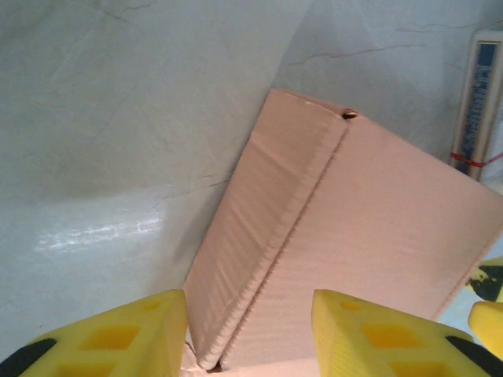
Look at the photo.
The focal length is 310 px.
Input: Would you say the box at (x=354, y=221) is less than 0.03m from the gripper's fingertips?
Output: No
